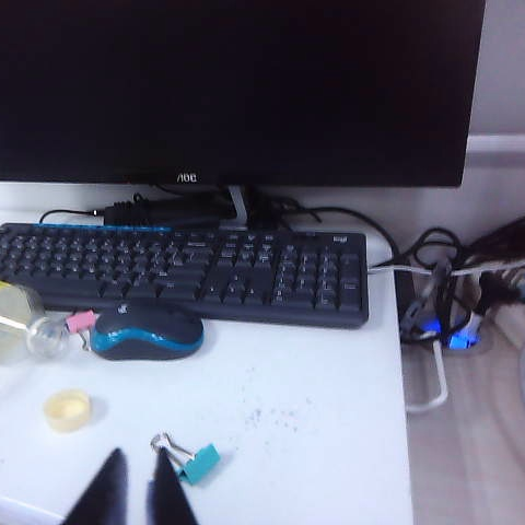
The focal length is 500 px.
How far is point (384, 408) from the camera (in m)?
0.345
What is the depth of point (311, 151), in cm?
49.6
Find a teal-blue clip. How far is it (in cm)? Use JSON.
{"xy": [195, 465], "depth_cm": 30.2}
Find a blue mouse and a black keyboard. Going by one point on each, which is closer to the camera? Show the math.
Blue mouse: at (136, 330), depth ≈ 40.4 cm
Black keyboard: at (289, 278), depth ≈ 46.7 cm
Comparison: 40.4 < 46.7
Answer: blue mouse
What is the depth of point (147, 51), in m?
0.501
